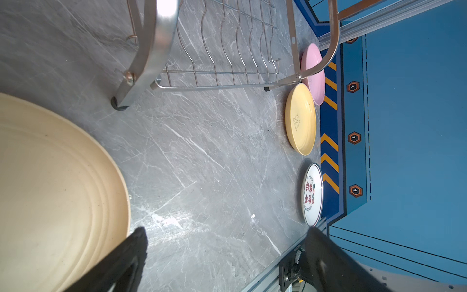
Input: The round cream plate near <65, 203>: how far in front of the fingers, along the direction the hand points? Measure in millimeters. Format: JSON
Output: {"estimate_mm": 51}
Input: how much further forward from the jaw tips to the dish rack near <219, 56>
Measure in millimeters. Format: JSON
Output: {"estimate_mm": 260}
Input: How far to the side of the end effector does the dish rack lie? Measure in millimeters. Format: JSON Use signs: + is right.
Output: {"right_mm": -10}
Input: Vertical offset of the dish rack w.r.t. gripper axis, end-effector frame. Measure in millimeters. Format: JSON Use signs: + is down.
Output: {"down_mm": -86}
Input: Sideways distance, fingertips to the round cream plate near <65, 203>? Measure in millimeters. Format: JSON Count right as positive.
Output: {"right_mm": -147}
